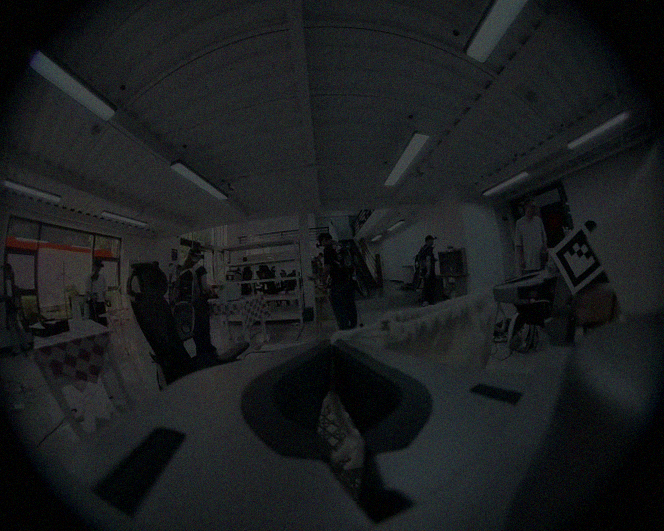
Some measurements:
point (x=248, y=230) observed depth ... 4.60 meters
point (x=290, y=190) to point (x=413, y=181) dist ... 2.65 meters
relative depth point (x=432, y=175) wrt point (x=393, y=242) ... -3.21 meters
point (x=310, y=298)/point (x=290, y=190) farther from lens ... point (x=310, y=298)
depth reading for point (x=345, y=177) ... 2.89 meters
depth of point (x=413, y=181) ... 2.86 meters
